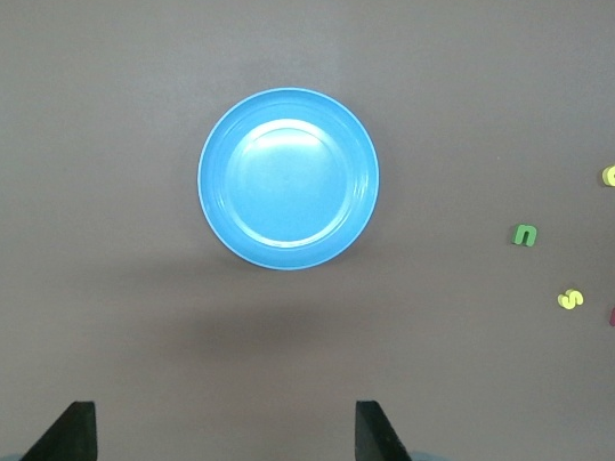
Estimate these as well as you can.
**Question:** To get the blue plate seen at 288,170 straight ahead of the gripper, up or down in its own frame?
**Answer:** It's up.

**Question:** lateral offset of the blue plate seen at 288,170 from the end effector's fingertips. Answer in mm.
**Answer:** 47 mm to the right or so.

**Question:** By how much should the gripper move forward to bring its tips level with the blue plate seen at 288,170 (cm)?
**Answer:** Around 34.7 cm to go.

